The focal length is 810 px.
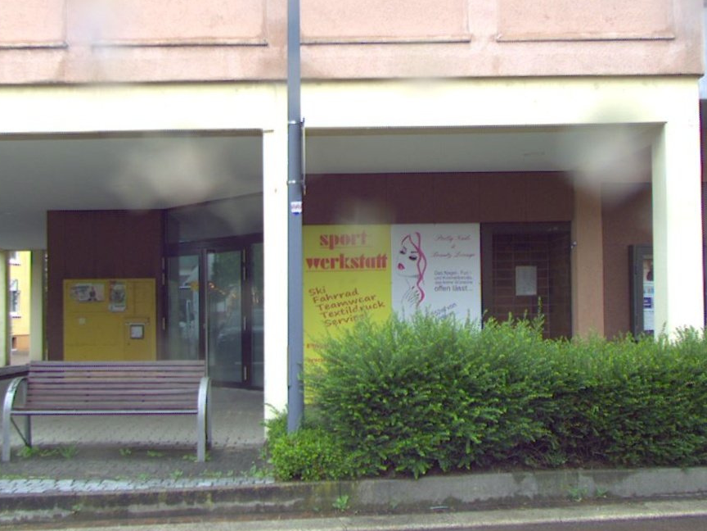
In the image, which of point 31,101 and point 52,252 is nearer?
point 31,101

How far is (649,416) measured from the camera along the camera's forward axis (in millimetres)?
6912

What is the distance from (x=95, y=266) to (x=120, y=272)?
1.46 ft

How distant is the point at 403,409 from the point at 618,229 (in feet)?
19.1

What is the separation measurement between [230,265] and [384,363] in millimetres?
6856

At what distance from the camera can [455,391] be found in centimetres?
647

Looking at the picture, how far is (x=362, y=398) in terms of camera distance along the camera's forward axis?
6.37 metres

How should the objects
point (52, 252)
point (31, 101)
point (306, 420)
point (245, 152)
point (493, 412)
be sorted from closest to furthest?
point (493, 412), point (306, 420), point (31, 101), point (245, 152), point (52, 252)

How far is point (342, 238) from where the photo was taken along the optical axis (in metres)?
10.9

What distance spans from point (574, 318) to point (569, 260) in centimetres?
75

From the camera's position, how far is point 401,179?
1086 cm

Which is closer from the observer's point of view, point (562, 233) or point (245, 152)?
point (245, 152)

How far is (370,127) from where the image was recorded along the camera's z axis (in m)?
8.32

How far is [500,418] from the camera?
6.63 metres

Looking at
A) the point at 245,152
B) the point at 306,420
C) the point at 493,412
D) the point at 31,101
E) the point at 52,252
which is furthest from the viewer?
the point at 52,252

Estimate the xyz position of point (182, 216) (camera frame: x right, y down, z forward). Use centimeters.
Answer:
(-328, -90, 1538)

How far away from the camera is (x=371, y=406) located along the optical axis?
249 inches

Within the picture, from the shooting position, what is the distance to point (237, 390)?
12.1m

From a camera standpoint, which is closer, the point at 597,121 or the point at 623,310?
the point at 597,121

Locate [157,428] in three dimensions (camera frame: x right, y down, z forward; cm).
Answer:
(-216, 173, 874)

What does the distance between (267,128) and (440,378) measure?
3153 millimetres

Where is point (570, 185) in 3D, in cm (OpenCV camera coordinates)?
(283, -100, 1103)

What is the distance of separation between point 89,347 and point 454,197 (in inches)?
270
